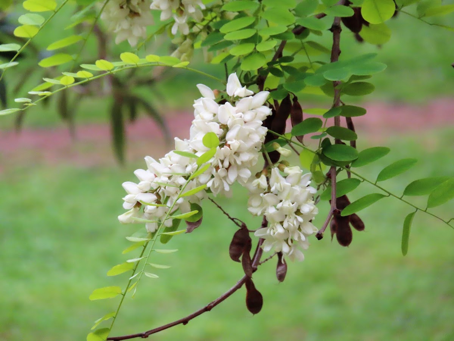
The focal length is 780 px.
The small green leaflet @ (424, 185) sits 0.593 m from the camera.
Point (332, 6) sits 0.614 m from the camera.
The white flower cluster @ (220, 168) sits 0.518 m from the camera.
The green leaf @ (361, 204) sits 0.574 m from the camera.
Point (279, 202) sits 0.532 m from the camera.
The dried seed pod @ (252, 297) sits 0.586 m from the camera.
